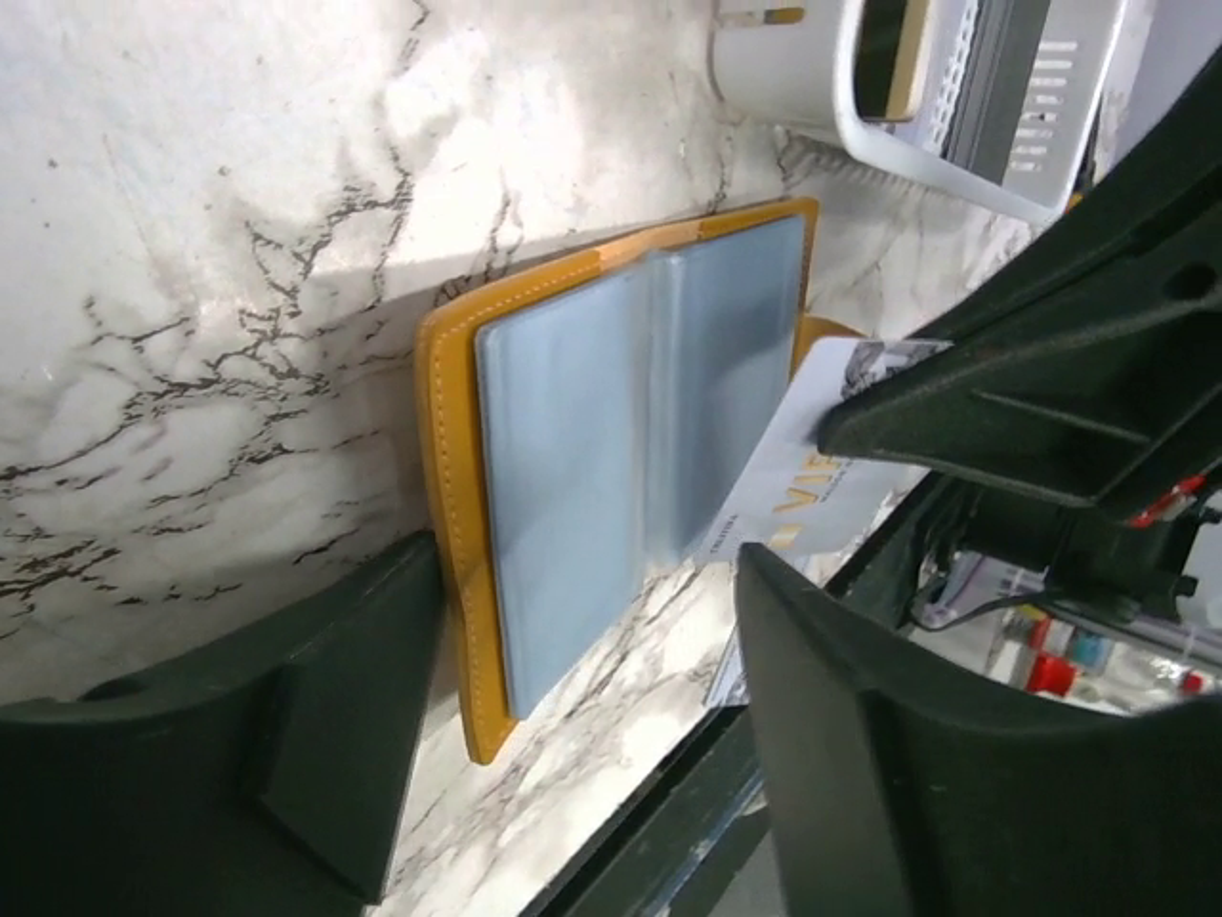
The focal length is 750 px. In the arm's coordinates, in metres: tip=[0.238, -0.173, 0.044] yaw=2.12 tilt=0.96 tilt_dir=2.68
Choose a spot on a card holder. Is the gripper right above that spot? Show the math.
Card holder: at (600, 390)
Spot straight below the gripper: (529, 537)
Error right in the picture ~ 0.025 m
Error up in the picture ~ 0.026 m
Picture right, in the arm's axes = (cos(yaw), sin(yaw)) = (cos(2.12), sin(2.12)) = (-0.522, 0.853)
Picture up, in the arm's axes = (-sin(yaw), cos(yaw)) = (-0.853, -0.522)
Move = error right * picture right + error up * picture up = 0.025 * (-0.522, 0.853) + 0.026 * (-0.853, -0.522) = (-0.035, 0.008) m
Target = tip + move = (0.238, -0.173) + (-0.035, 0.008) = (0.203, -0.165) m
Distance to move = sqrt((-0.035)**2 + 0.008**2) = 0.036 m
Lined up (within 0.02 m)? 0.036 >= 0.02, so no
